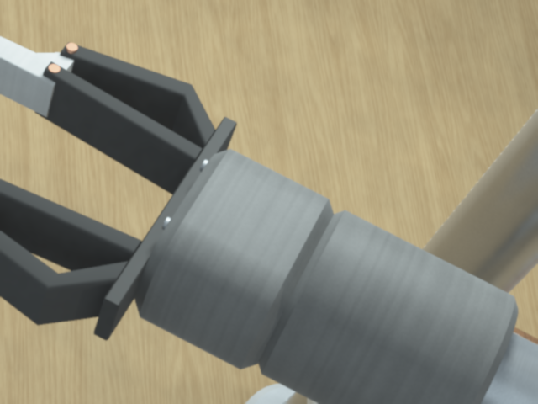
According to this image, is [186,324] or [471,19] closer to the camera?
[186,324]

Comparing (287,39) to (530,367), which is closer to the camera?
(530,367)

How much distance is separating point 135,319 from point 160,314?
1.329 feet

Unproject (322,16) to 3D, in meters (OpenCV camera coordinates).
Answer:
(0.043, -0.149, 1.103)

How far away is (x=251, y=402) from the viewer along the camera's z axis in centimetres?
86.7

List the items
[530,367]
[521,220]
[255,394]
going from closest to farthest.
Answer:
1. [530,367]
2. [521,220]
3. [255,394]

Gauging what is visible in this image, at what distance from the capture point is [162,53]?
101.9 centimetres

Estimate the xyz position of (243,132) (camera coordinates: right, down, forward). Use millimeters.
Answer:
(-19, -51, 1013)

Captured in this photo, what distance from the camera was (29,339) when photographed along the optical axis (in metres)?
0.864

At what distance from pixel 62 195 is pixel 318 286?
46.7cm

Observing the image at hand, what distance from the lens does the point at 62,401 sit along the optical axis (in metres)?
0.853

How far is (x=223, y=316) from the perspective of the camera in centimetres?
48.9

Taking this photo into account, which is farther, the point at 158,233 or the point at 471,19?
the point at 471,19

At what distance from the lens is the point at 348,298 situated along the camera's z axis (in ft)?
1.592

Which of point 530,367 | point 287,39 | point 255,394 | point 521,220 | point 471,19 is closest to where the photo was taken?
point 530,367

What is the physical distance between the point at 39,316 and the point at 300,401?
1.158ft

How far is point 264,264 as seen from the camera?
0.491 m

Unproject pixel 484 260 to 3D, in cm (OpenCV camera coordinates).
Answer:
(9.8, 2.7, 62.6)

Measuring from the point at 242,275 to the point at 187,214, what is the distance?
0.031m

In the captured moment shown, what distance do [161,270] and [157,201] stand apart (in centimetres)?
46.7

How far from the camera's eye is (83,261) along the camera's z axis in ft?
1.657

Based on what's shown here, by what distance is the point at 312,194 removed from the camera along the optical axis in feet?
1.710

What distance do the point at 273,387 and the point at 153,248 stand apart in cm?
39.6
